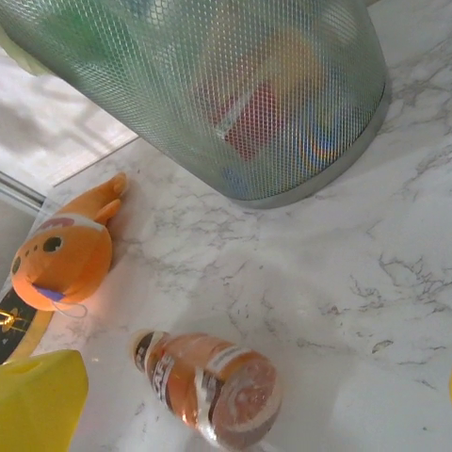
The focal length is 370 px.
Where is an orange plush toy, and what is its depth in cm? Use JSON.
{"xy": [62, 264], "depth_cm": 40.2}
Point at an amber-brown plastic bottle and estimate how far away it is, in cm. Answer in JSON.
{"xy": [217, 385], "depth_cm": 21.3}
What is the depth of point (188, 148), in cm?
29.4
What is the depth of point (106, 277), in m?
0.471
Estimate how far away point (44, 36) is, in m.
0.212
